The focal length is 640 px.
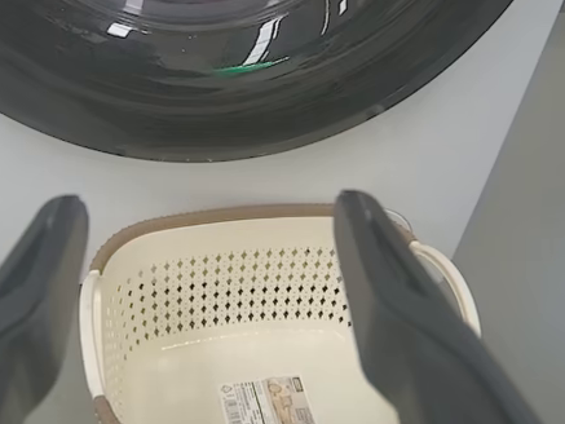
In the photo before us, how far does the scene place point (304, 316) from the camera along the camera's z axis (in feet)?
2.15

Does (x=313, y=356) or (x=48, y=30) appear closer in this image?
(x=48, y=30)

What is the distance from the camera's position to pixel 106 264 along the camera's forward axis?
1.747ft

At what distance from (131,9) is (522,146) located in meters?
0.66

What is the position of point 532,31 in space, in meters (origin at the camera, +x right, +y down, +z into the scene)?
(0.189, -0.137, 0.490)

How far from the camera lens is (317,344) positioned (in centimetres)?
64.6

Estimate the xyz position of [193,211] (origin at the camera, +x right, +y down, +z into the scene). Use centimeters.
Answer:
(-8.3, 0.0, 58.7)

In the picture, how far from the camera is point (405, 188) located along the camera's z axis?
596 millimetres

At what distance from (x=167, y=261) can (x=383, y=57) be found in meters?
0.28

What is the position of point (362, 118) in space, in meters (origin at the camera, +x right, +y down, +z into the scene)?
(0.057, -0.068, 0.464)

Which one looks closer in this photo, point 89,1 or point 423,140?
point 89,1

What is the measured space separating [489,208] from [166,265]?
43.6 centimetres

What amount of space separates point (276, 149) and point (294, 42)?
0.09 m

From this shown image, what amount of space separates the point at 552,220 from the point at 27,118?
2.126 feet

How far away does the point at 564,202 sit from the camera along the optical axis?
2.798 ft

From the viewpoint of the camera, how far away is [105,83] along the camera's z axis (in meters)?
0.43

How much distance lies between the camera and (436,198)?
0.61 m

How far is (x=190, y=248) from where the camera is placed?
23.14 inches

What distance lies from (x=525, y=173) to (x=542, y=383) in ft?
1.06

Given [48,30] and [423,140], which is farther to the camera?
[423,140]

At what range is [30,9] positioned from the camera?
40.1cm
